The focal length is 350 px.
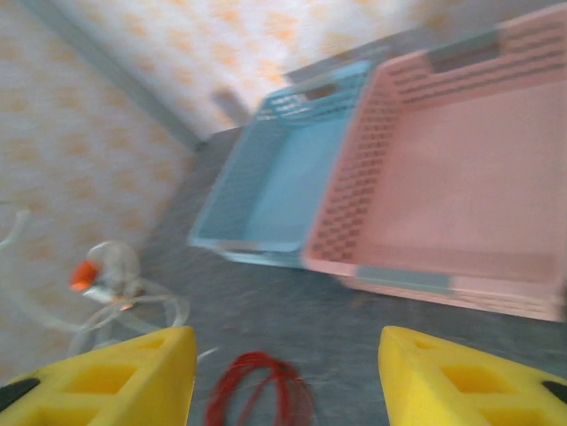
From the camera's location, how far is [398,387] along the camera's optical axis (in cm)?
7.9

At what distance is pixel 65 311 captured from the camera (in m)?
0.716

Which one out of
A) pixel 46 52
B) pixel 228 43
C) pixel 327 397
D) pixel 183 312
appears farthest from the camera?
pixel 46 52

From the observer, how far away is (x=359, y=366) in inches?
13.26

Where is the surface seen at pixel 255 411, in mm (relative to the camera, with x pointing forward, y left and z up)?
(376, 30, -213)

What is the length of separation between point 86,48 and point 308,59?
0.489m

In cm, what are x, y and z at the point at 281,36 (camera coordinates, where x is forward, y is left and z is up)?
(54.6, 0.3, 27.8)

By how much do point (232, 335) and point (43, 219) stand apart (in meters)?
0.491

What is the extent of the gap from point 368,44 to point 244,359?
0.459 metres

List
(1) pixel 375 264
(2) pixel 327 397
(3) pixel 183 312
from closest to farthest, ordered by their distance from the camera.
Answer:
(2) pixel 327 397 → (1) pixel 375 264 → (3) pixel 183 312

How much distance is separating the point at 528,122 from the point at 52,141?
0.798 meters

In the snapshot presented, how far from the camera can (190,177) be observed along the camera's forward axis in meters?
0.812

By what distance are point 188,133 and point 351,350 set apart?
0.714 meters

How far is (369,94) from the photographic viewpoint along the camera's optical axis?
1.441 ft

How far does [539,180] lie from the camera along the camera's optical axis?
1.063ft

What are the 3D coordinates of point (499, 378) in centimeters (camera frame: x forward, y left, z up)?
(6.6, -4.1, -3.2)

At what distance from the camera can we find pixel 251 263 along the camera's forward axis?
51.3 centimetres

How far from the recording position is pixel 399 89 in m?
0.459

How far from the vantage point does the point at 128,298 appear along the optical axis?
63.9 cm

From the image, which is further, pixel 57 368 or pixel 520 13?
pixel 520 13

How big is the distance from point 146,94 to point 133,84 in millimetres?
33

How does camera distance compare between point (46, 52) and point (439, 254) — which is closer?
point (439, 254)

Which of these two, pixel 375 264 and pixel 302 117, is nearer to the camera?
pixel 375 264
